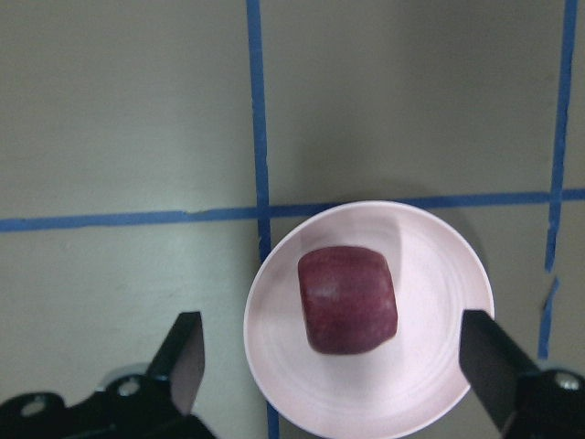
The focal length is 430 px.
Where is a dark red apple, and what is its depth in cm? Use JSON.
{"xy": [348, 299], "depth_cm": 27.5}
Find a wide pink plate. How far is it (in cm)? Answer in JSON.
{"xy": [387, 392], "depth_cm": 36.7}
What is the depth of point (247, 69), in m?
0.32
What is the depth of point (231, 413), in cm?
37.5
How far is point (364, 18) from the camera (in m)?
0.32
